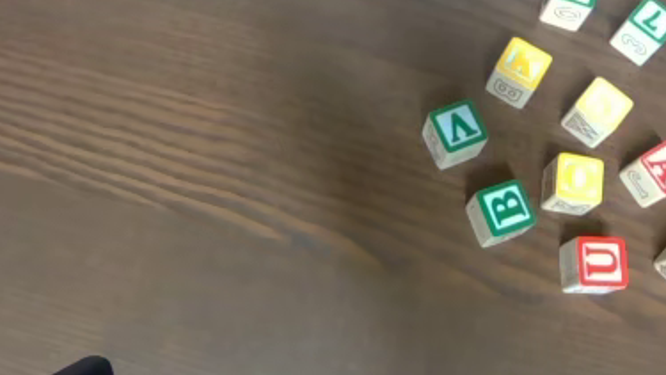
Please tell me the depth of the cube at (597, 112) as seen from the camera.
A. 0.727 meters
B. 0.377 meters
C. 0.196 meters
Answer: B
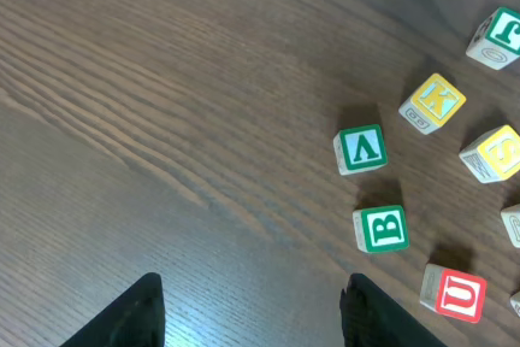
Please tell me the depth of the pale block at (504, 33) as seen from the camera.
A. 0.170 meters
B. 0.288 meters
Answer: B
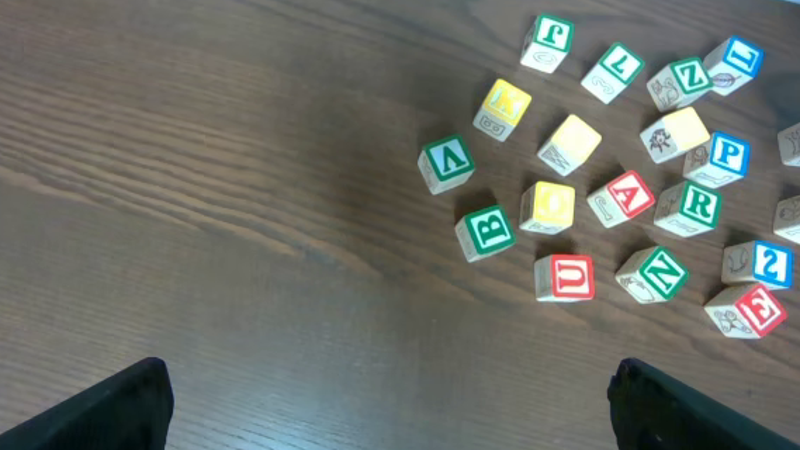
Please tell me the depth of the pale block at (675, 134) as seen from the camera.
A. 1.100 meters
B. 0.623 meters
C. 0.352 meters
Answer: C
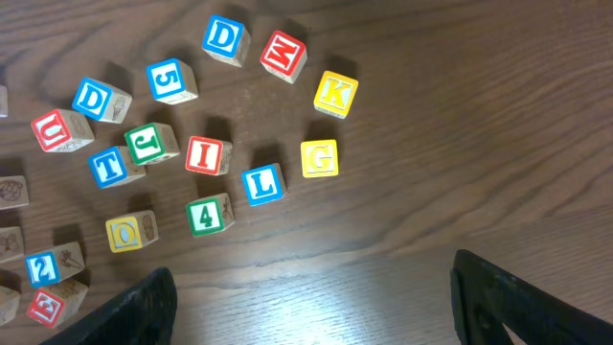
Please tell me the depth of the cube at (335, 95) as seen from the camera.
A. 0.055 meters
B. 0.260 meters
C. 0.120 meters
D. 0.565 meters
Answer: B
